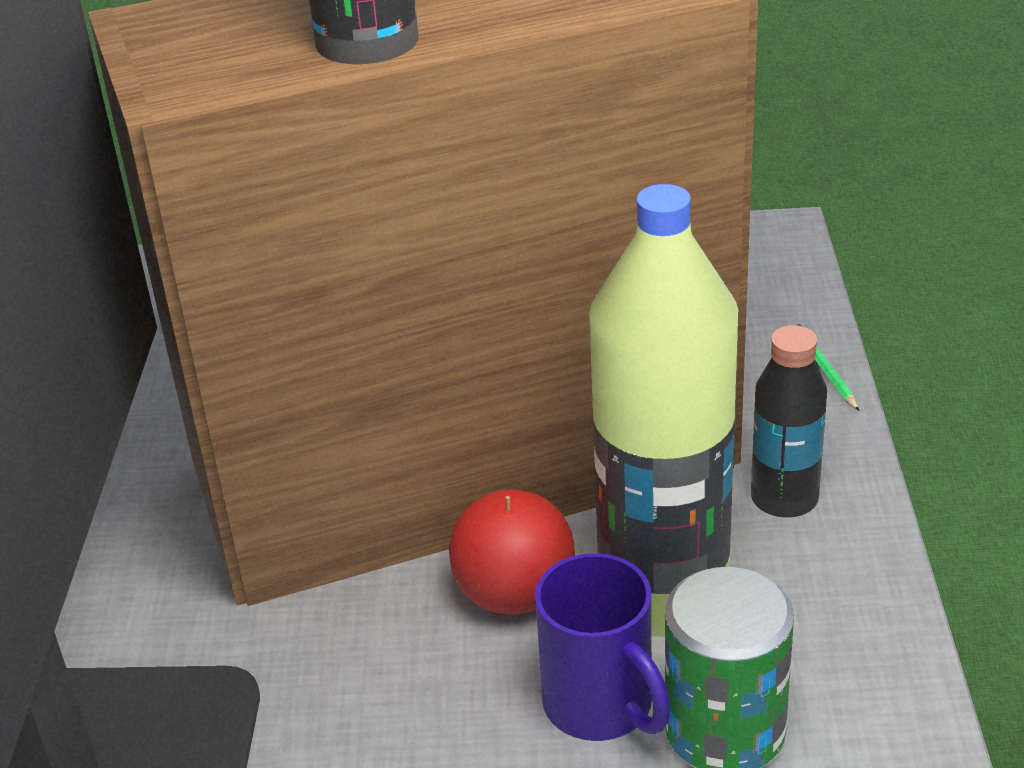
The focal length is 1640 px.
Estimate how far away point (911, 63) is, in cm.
324.3
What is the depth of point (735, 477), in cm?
120.1
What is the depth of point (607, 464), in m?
1.01
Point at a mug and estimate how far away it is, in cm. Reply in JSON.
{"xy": [602, 664], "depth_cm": 97.3}
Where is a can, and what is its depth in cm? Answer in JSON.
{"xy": [728, 668], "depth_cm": 92.6}
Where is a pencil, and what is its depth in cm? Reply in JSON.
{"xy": [835, 378], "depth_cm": 127.3}
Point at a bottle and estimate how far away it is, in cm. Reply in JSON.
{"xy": [664, 402], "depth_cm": 95.9}
